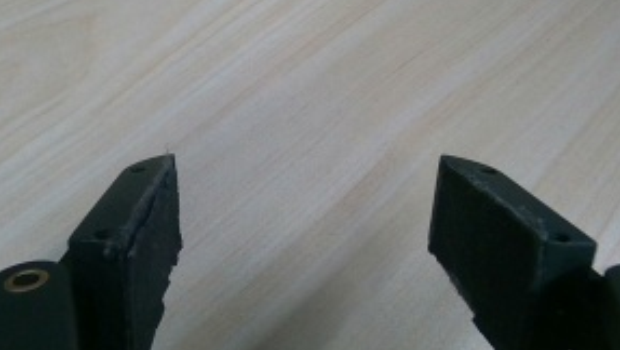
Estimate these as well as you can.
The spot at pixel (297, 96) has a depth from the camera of 6 inches.
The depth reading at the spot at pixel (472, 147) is 6 inches.
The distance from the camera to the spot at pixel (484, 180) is 4 inches.
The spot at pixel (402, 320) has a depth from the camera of 5 inches.
